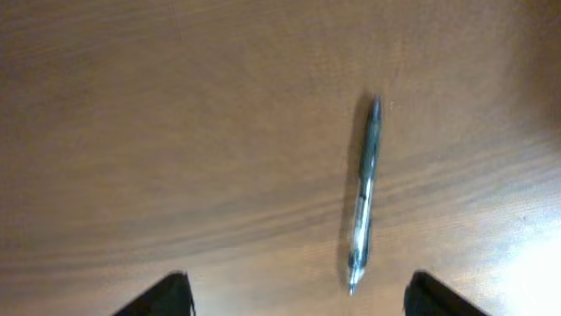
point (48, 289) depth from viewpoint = 28.1 cm
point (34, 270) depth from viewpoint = 28.0 cm
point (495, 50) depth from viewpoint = 23.2 cm
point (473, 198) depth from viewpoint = 24.5 cm
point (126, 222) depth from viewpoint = 26.9 cm
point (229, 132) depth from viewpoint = 25.4 cm
